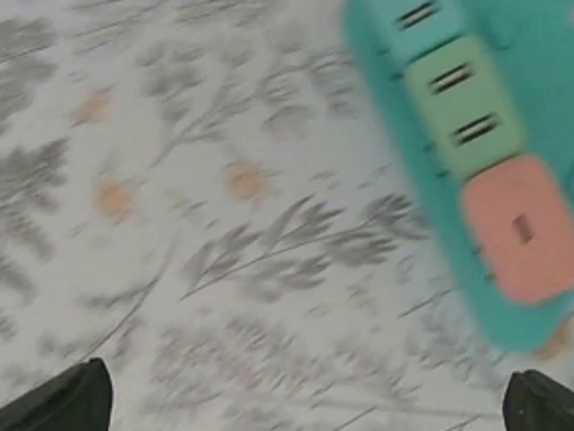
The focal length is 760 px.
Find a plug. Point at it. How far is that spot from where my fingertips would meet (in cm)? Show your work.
Where the fingertips would meet: at (306, 384), depth: about 14.9 cm
Plug: at (476, 130), depth: about 23.1 cm
Ahead = object depth - fingertip depth = 23.1 - 14.9 = 8.2 cm
Right of the fingertips: about 5.1 cm
Down from the fingertips: about -6.7 cm
Straight-line distance = sqrt(ahead^2 + right^2 + down^2) = sqrt(8.2^2 + 5.1^2 + (-6.7)^2) = 11.8 cm
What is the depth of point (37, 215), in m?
0.331
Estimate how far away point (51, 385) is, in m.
0.130
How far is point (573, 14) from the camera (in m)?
0.269
